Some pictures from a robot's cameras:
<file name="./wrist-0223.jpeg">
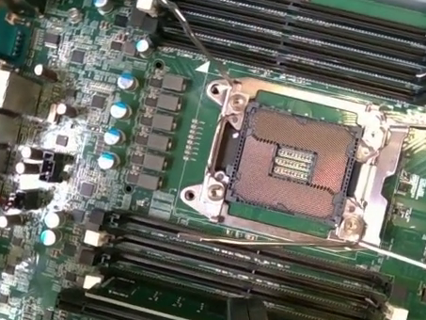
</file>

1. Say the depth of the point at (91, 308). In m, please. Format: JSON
{"answer_m": 0.185}
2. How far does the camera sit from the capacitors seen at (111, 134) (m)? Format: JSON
{"answer_m": 0.187}
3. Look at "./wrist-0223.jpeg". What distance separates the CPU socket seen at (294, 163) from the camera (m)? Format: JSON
{"answer_m": 0.188}
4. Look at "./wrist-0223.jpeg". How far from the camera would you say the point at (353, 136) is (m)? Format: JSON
{"answer_m": 0.185}
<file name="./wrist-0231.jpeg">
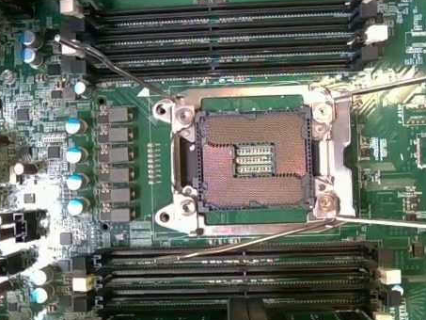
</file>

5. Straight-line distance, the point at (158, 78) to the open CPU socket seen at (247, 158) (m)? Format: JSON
{"answer_m": 0.063}
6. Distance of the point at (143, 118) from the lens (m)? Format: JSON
{"answer_m": 0.196}
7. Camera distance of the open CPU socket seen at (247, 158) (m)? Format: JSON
{"answer_m": 0.191}
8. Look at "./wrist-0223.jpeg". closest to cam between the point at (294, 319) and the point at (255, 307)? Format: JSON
{"answer": "point at (255, 307)"}
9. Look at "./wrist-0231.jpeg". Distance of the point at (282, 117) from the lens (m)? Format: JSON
{"answer_m": 0.190}
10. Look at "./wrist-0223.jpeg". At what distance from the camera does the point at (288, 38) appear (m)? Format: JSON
{"answer_m": 0.189}
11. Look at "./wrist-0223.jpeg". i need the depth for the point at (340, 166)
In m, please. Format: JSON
{"answer_m": 0.186}
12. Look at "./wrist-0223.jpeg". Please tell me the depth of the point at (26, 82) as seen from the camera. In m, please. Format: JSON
{"answer_m": 0.183}
